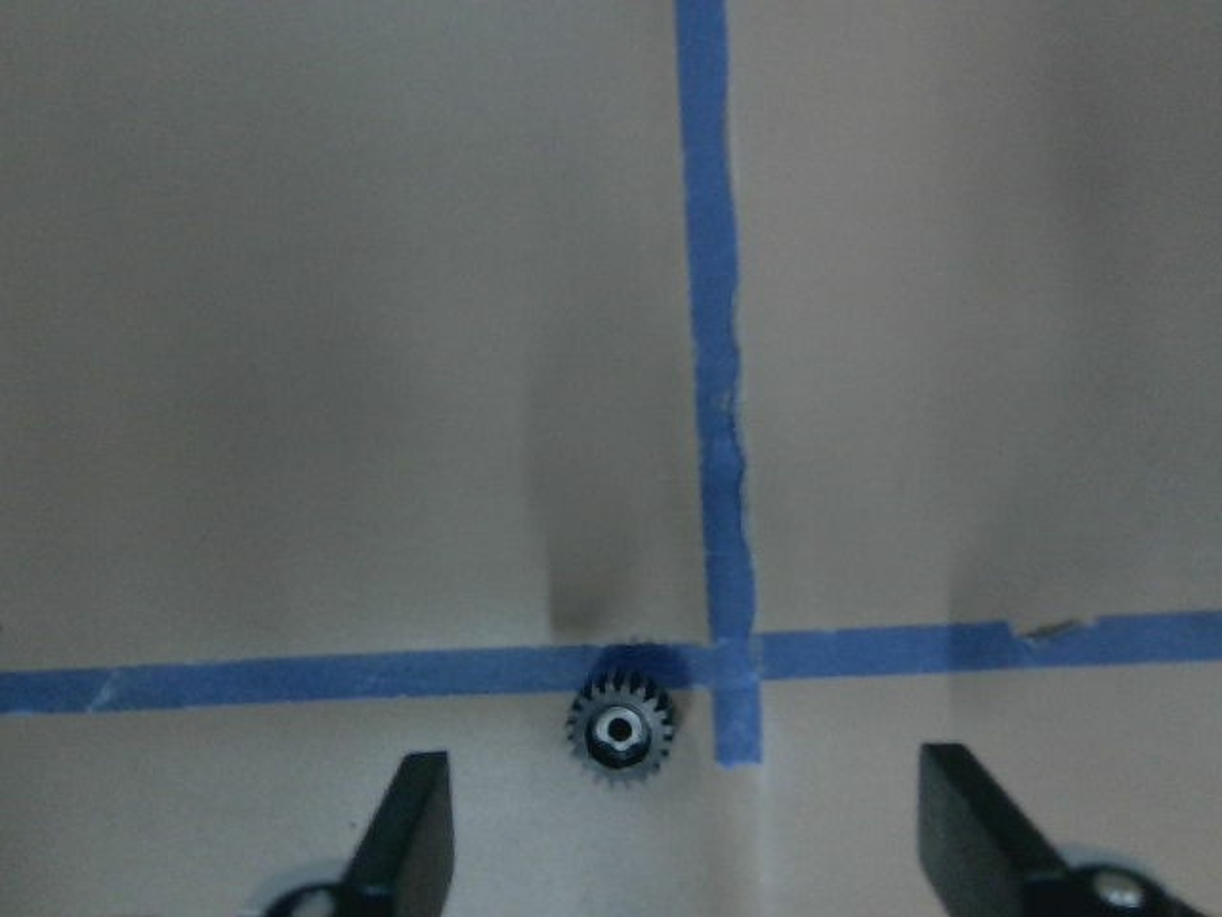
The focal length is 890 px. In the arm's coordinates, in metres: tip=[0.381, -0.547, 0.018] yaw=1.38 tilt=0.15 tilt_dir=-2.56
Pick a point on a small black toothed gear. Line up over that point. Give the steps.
Small black toothed gear: pixel (623, 726)
Spot straight below the gripper: (684, 734)
Gap right in the picture ≈ -0.013 m
Gap up in the picture ≈ 0.003 m
Picture right, in the arm's axes = (cos(yaw), sin(yaw)) = (cos(1.38), sin(1.38)) = (0.190, 0.982)
Picture up, in the arm's axes = (-sin(yaw), cos(yaw)) = (-0.982, 0.190)
Move = gap right × picture right + gap up × picture up = -0.013 × (0.190, 0.982) + 0.003 × (-0.982, 0.190) = (-0.005, -0.012) m
Goal = tip + move = (0.381, -0.547) + (-0.005, -0.012) = (0.376, -0.559) m
Distance to move = √((-0.005)² + (-0.012)²) = 0.013 m
Lined up already (within 0.02 m)? 0.013 < 0.02, so yes
